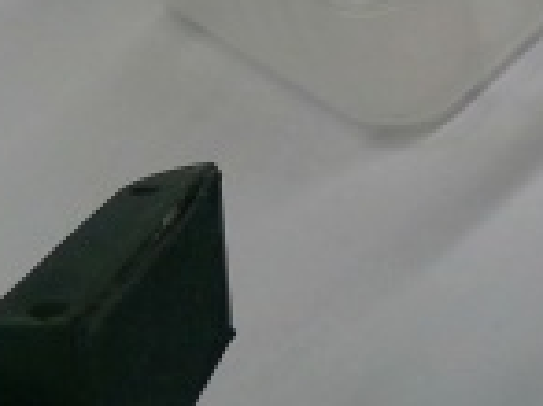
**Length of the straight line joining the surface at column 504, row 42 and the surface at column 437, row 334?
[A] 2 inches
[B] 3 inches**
B

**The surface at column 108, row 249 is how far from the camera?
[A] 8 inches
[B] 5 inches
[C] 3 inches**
C

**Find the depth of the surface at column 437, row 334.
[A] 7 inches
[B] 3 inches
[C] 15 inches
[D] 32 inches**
A

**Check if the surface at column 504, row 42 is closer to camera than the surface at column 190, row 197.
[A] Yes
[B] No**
B

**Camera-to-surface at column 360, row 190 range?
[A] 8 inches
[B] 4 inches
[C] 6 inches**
A

